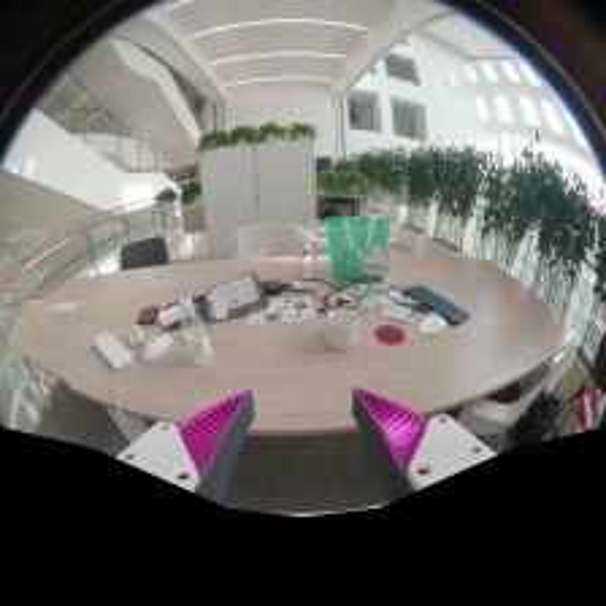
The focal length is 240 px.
In mm, what is the displacement from the camera's optical center to the white cup? Use the axes x right, y down, z forward.
(97, 59, 563)

